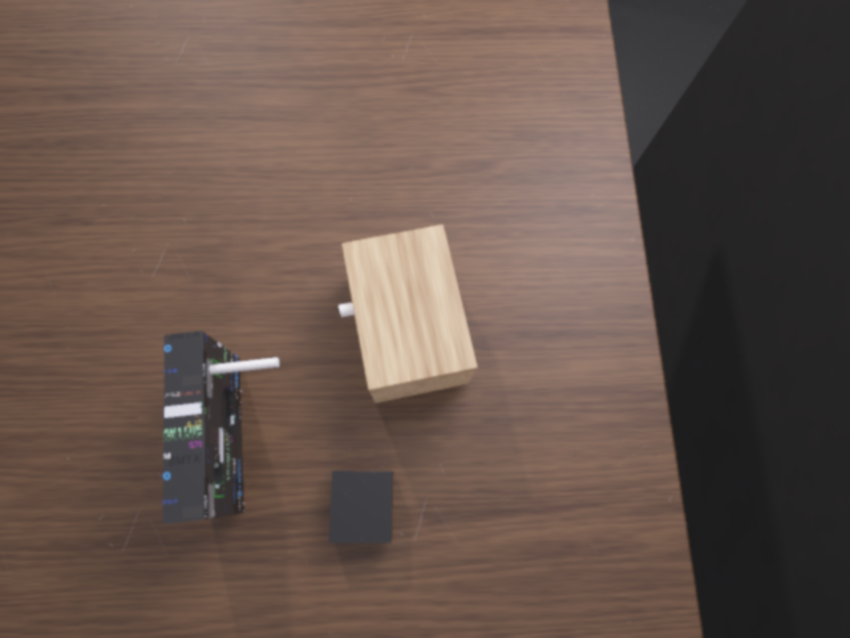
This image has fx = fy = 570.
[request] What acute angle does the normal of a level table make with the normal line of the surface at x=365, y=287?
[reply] 0°
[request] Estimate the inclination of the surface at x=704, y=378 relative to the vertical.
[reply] 0°
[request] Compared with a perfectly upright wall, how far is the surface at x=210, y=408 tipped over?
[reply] 1°
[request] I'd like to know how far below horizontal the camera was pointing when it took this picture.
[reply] 74°
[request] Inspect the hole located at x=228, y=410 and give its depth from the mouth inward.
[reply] 4 millimeters
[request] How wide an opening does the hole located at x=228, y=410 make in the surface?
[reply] 37 millimeters
